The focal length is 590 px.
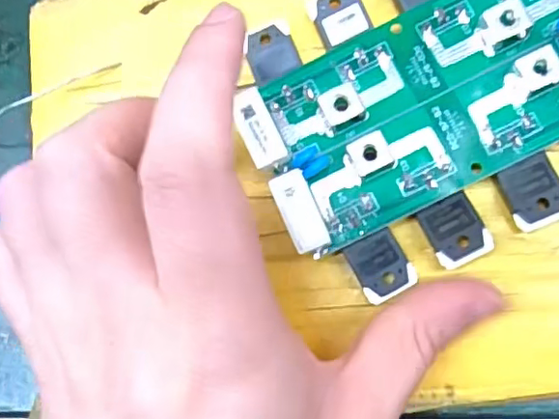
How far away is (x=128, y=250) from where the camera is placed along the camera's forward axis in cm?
12.7

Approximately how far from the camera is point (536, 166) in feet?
0.54

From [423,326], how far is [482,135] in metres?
0.06

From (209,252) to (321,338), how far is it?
0.225ft

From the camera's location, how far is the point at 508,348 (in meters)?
0.17

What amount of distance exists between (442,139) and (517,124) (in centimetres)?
2.1

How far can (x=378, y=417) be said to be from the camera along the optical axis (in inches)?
5.70

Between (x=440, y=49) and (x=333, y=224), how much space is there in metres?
0.06

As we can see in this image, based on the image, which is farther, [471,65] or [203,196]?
[471,65]

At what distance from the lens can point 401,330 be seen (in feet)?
0.49

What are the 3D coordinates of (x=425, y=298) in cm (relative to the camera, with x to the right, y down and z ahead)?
(3.8, 2.3, 15.2)

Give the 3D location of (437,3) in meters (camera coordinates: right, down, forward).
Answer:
(0.046, -0.060, 0.172)

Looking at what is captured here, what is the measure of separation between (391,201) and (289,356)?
6.0 centimetres

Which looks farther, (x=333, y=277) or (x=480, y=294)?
(x=333, y=277)

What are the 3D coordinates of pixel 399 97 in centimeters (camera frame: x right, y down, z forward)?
(3.5, -3.2, 17.0)

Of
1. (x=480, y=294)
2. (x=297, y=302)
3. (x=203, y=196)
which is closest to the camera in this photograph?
(x=203, y=196)

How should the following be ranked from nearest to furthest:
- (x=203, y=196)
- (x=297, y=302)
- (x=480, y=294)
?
1. (x=203, y=196)
2. (x=480, y=294)
3. (x=297, y=302)

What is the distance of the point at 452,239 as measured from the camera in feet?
0.54

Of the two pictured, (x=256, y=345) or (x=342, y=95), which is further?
(x=342, y=95)

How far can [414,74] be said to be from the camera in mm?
170

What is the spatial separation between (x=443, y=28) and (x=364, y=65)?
0.03m

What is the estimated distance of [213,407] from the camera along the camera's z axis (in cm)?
11.9

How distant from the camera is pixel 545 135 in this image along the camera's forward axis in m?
0.16
